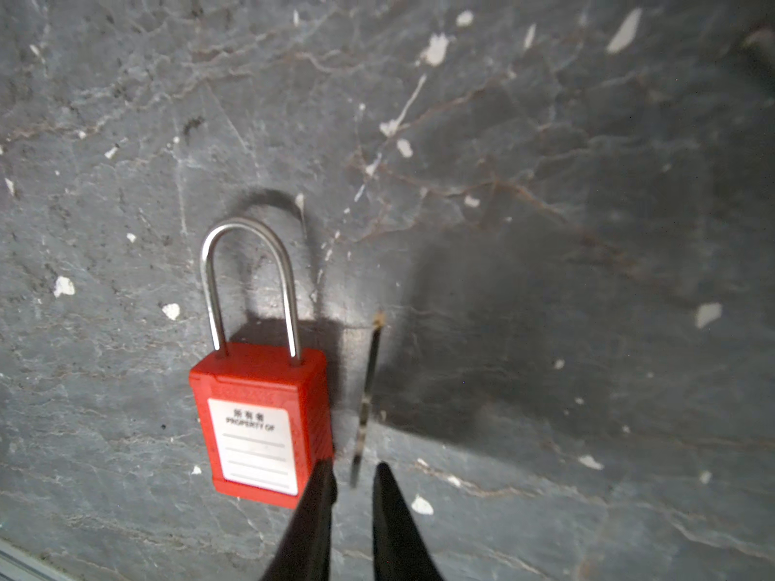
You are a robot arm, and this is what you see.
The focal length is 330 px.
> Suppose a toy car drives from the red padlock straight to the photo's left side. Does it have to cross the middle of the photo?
no
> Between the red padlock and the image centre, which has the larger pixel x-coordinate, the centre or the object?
the centre
